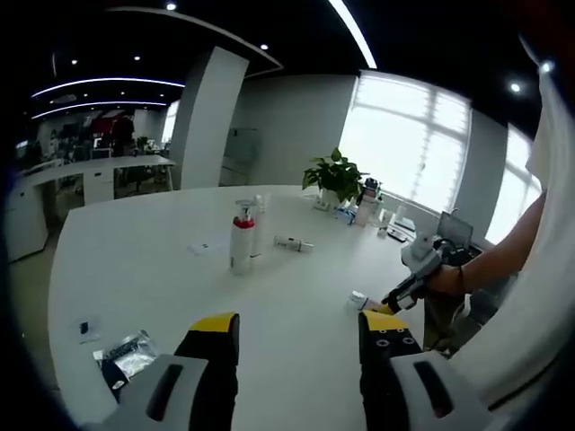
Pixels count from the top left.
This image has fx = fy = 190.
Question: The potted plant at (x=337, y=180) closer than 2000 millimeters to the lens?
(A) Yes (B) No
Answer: (A) Yes

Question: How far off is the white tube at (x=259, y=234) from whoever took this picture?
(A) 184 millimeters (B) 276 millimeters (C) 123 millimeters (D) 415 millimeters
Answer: (D) 415 millimeters

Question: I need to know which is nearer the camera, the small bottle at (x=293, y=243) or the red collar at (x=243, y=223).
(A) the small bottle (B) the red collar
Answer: (B) the red collar

